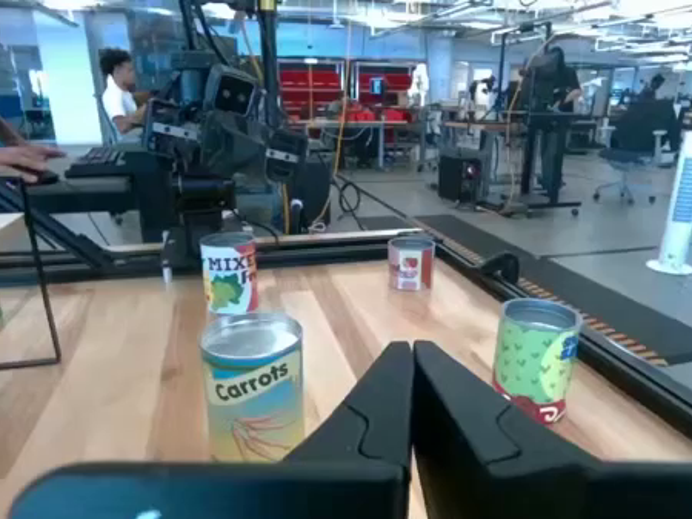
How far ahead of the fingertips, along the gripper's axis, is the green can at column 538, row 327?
About 244 millimeters.
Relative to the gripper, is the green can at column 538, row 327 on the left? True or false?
False.
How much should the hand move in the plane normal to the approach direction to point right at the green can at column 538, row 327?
Right by 123 millimeters; down by 109 millimeters.
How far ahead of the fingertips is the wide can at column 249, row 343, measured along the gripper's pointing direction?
About 189 millimeters.
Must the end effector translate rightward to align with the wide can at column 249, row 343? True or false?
False.
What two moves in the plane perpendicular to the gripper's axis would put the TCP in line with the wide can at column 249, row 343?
Left by 82 millimeters; down by 93 millimeters.
